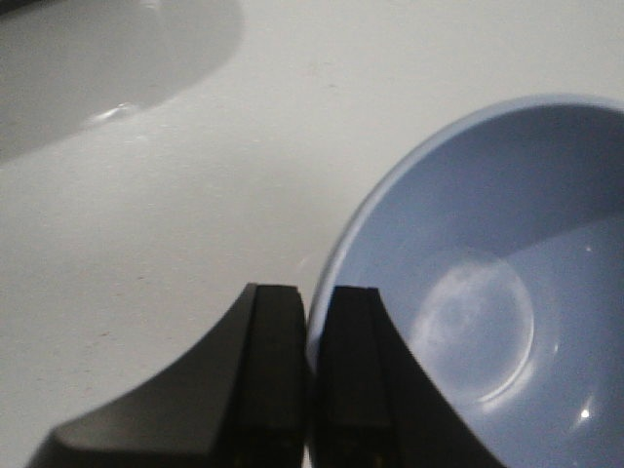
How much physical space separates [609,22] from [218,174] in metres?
0.29

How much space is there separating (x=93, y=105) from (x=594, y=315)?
0.950ft

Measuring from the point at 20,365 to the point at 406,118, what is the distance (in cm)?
27.5

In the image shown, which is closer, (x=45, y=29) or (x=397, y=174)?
(x=397, y=174)

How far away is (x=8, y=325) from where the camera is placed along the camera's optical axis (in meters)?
0.28

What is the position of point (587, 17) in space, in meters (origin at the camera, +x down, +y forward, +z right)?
(-0.137, 0.337, 0.192)

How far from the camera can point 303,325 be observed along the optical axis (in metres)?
0.10

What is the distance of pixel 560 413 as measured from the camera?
0.531 ft

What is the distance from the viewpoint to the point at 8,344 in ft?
0.91

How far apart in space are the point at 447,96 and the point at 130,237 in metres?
0.22

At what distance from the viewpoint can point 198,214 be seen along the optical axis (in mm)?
295

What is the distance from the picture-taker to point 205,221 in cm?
29.5

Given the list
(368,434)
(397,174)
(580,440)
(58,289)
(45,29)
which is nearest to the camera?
(368,434)

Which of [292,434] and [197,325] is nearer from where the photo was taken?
[292,434]

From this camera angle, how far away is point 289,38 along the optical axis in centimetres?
31.8

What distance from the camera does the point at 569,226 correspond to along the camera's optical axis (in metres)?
0.16

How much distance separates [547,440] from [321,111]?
219 mm

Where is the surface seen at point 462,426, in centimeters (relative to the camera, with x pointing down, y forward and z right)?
(3.3, 7.3, 2.3)

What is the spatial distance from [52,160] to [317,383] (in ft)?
0.87

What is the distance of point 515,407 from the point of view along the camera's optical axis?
163 millimetres

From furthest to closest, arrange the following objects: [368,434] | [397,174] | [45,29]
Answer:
[45,29], [397,174], [368,434]

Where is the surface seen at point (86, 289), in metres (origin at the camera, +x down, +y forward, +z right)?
(0.045, 0.284, -0.134)
